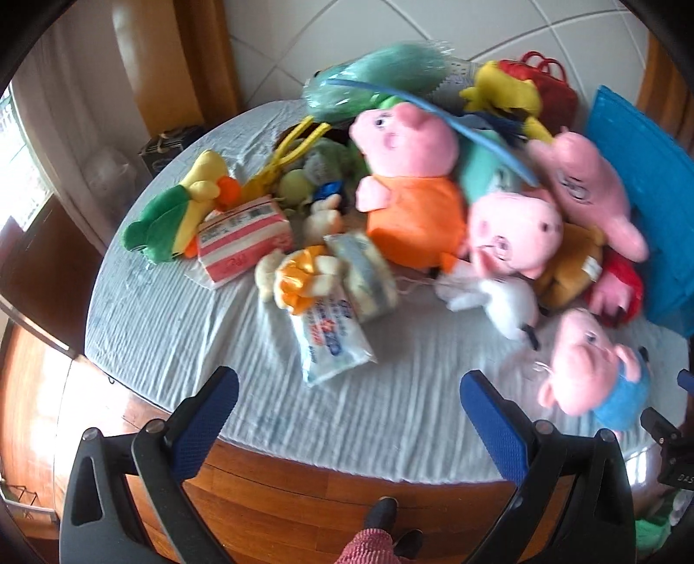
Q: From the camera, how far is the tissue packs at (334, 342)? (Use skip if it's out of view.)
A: 0.26 m
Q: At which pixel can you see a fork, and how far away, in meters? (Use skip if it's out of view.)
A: skip
